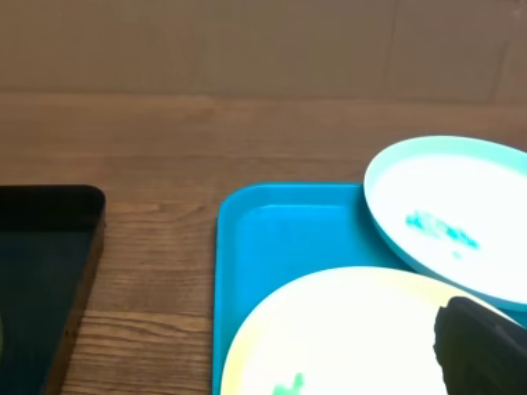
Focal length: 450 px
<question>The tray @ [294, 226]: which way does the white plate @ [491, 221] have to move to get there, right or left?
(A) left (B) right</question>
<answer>A</answer>
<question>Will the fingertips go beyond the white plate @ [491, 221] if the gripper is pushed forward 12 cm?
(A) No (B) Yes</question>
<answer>A</answer>
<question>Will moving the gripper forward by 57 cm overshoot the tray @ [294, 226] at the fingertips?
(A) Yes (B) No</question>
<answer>A</answer>
